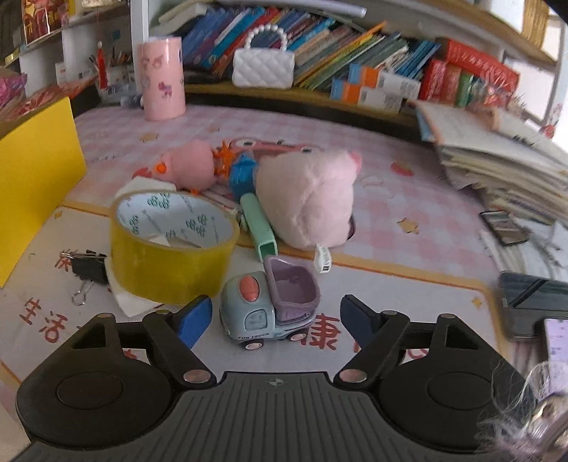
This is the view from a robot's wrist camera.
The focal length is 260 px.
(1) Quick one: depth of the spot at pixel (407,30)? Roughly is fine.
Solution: approx. 40 centimeters
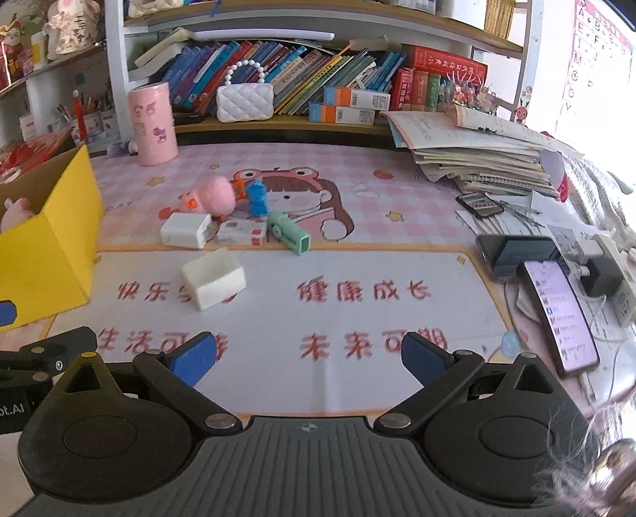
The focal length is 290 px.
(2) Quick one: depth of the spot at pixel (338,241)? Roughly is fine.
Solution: approx. 35 centimeters
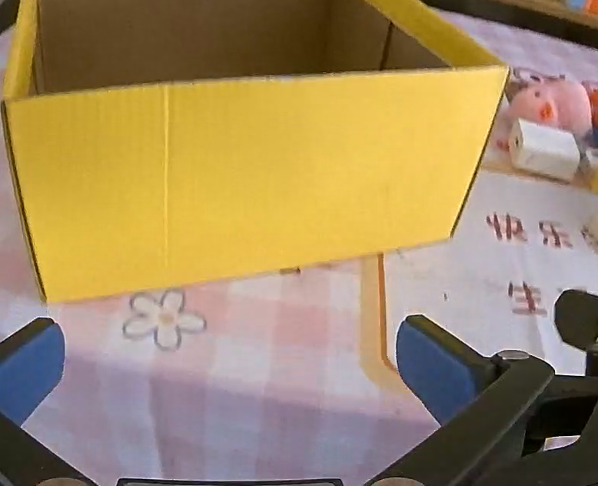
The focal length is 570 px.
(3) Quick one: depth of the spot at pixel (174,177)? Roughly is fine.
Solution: approx. 24 centimeters
